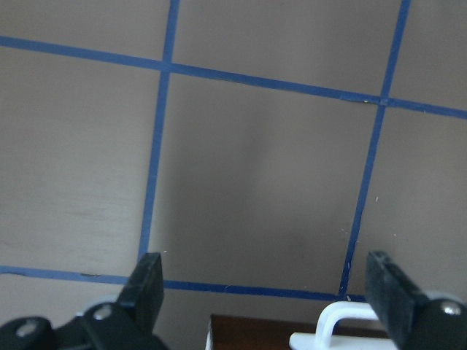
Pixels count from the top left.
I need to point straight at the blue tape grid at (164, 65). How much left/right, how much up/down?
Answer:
Correction is 3.7 inches left and 4.3 inches up.
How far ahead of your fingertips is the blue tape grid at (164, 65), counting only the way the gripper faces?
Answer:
8.7 inches.
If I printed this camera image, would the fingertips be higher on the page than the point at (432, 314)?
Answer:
Yes.
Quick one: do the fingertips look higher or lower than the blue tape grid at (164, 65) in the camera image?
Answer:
The fingertips are lower in the camera image.
